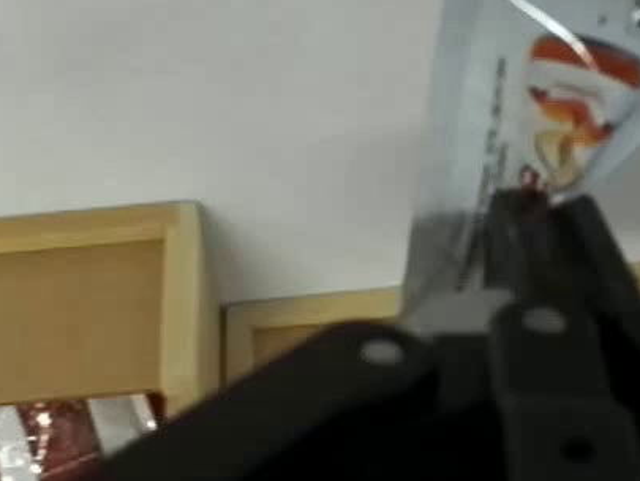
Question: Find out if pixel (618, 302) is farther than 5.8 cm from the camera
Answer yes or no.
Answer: Yes.

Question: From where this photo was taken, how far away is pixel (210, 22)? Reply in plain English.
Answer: Judging by eye, pixel (210, 22) is 23.7 cm from the camera.

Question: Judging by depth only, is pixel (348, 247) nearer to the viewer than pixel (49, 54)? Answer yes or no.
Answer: No.

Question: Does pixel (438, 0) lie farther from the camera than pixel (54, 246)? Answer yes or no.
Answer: No.

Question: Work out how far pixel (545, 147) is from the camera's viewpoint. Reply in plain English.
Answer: Pixel (545, 147) appears at a camera distance of 16.4 cm.

